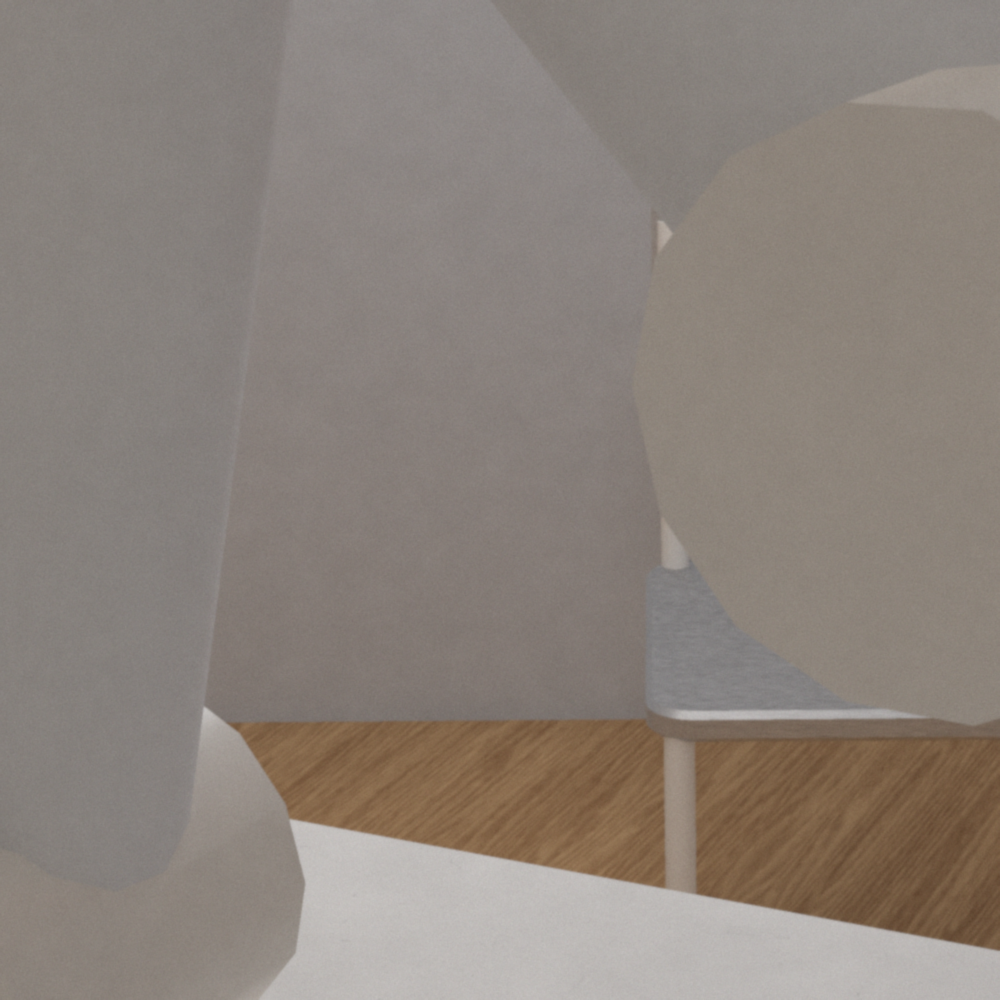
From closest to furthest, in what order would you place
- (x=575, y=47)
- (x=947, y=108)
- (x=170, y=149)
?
1. (x=947, y=108)
2. (x=575, y=47)
3. (x=170, y=149)

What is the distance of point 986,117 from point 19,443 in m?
0.30

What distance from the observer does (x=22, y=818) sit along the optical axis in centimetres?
70.0

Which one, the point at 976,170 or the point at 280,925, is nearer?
the point at 976,170

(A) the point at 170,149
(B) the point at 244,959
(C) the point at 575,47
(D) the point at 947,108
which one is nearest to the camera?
(D) the point at 947,108

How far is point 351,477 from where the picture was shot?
353.1 cm

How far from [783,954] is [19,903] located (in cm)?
44.2

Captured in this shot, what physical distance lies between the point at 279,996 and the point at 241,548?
2.54m

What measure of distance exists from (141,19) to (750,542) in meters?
0.22

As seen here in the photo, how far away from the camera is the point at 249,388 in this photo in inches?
137.83

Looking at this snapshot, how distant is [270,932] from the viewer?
0.77m

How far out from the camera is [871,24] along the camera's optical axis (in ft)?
1.57

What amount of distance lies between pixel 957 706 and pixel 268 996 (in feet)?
2.04

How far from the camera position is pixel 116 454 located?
2.165 feet

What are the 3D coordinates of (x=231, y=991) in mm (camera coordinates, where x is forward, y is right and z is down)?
(764, -75, 138)

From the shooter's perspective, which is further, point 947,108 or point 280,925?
point 280,925

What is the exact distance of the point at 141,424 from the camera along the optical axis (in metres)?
0.66

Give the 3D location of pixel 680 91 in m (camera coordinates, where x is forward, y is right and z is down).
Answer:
(0.492, 0.033, -0.074)

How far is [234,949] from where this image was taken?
2.484 ft

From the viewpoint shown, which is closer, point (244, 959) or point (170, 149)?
point (170, 149)

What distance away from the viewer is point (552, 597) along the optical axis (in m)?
3.57

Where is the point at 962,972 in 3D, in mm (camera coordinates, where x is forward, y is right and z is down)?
(1046, 177, 181)
